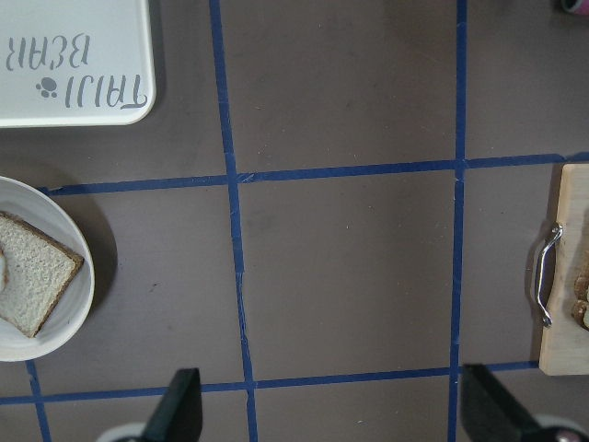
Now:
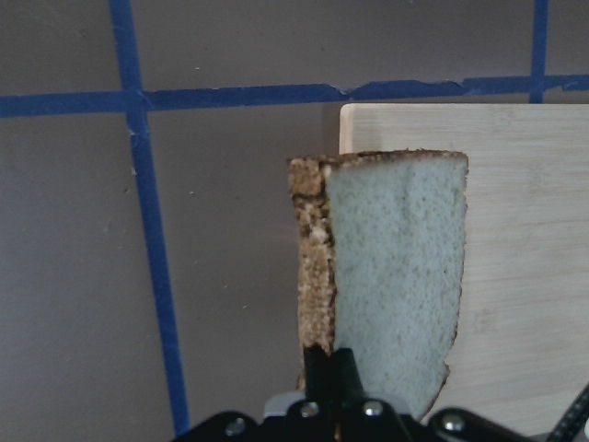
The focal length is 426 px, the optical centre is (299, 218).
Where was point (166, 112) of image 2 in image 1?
[473, 169]
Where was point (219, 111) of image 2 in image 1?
[499, 169]
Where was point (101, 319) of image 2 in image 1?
[426, 273]
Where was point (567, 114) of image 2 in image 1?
out of view
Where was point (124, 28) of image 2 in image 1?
[461, 130]
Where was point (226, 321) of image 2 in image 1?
[487, 279]
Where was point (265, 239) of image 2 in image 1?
[514, 235]
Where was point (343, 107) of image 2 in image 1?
[565, 166]
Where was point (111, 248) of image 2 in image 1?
[437, 236]
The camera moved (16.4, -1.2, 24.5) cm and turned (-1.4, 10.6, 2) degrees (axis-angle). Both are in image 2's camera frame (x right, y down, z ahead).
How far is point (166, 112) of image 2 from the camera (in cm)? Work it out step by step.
Same point in image 1: (473, 169)
Lens distortion: small
With the camera's turn undone = (473, 169) rotated by (1.4, -10.6, -2) degrees = (385, 157)
Shift in x = 385 − 166 = 219 px
Pixels from centre = 385 − 299 = 86 px
Depth = (focal length × move right − pixels from centre × move ahead) ÷ shift = (426 × 16.4 − 86 × 24.5) ÷ 219 = (6986.4 − 2107) ÷ 219 = 4879.4 ÷ 219 = 22.3 cm
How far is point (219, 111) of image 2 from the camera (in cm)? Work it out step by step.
Same point in image 1: (499, 169)
Lens distortion: small
With the camera's turn undone = (499, 169) rotated by (1.4, -10.6, -2) degrees = (408, 157)
Shift in x = 408 − 219 = 189 px
Pixels from centre = 408 − 299 = 109 px
Depth = (focal length × move right − pixels from centre × move ahead) ÷ shift = (426 × 16.4 − 109 × 24.5) ÷ 189 = (6986.4 − 2670.5) ÷ 189 = 4315.9 ÷ 189 = 22.8 cm
